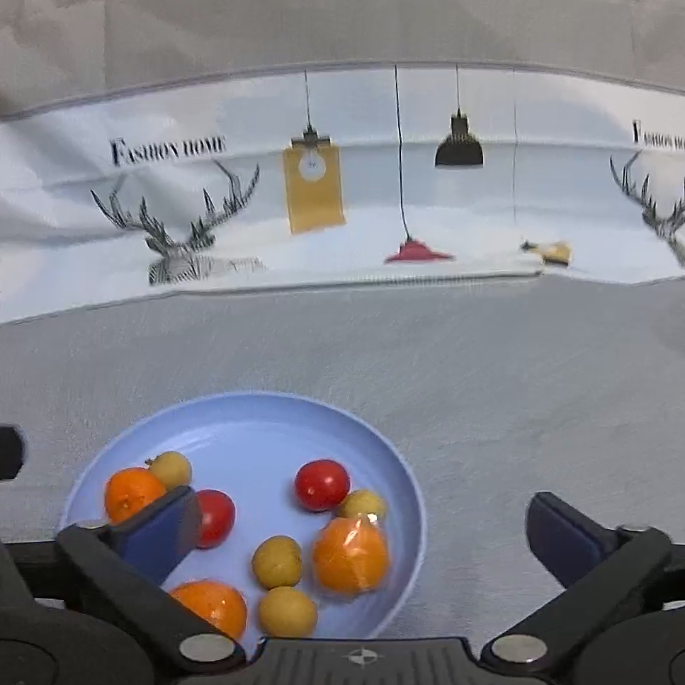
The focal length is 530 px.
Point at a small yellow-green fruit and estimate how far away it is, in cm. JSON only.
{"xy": [289, 613], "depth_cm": 21.8}
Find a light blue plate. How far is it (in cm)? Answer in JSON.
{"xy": [246, 443], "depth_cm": 32.7}
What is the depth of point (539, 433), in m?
0.341
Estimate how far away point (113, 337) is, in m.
0.414
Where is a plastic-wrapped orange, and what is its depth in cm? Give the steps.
Position in the image: (348, 555)
Edges: (312, 557), (388, 554)
Size in the image = √((388 − 312)² + (557 − 554)²) = 76 px
Physical size ≈ 3.6 cm
Distance from the camera = focal length × physical size ÷ size in the image = 530 × 3.6 ÷ 76 = 25.1 cm
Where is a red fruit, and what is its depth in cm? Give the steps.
Position in the image: (320, 482)
Edges: (296, 493), (349, 475)
Size in the image = √((349 − 296)² + (493 − 475)²) = 56 px
Physical size ≈ 3.0 cm
Distance from the camera = focal length × physical size ÷ size in the image = 530 × 3.0 ÷ 56 = 28.4 cm
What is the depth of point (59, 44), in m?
0.424
